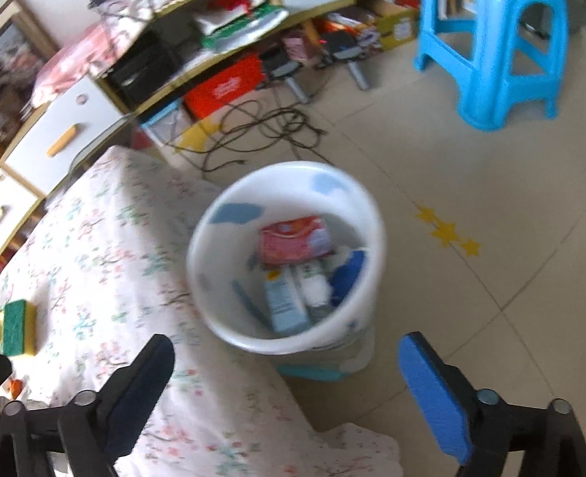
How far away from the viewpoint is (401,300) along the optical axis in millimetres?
456

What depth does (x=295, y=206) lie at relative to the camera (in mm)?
324

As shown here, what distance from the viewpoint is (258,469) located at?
0.16 metres

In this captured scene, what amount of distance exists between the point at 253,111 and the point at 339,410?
824 millimetres

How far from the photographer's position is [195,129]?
2.686 ft

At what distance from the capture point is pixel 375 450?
0.25 m

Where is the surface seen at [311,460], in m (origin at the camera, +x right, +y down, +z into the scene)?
(0.019, 0.207, 0.192)

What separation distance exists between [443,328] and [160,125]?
912mm

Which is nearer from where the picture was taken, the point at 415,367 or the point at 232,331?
the point at 415,367

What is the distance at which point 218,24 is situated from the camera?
1.909 ft

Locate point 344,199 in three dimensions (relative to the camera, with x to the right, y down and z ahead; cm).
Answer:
(5.2, -3.9, 26.8)

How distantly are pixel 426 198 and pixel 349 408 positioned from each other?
0.44 metres

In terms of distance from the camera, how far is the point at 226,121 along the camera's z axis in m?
0.80

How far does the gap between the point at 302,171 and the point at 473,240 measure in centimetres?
40.3

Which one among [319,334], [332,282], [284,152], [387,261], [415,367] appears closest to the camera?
[415,367]

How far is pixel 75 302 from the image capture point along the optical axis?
271 mm

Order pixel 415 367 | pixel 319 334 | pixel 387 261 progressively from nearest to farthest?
pixel 415 367 → pixel 319 334 → pixel 387 261

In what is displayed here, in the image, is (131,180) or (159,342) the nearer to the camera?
(159,342)

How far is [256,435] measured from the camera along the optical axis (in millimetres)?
177

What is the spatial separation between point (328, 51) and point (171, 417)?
89.9cm

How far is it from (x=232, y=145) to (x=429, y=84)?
0.65 meters

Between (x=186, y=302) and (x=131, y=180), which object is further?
(x=131, y=180)

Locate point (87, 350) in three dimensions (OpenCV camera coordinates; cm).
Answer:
(-25.2, 13.5, 24.2)
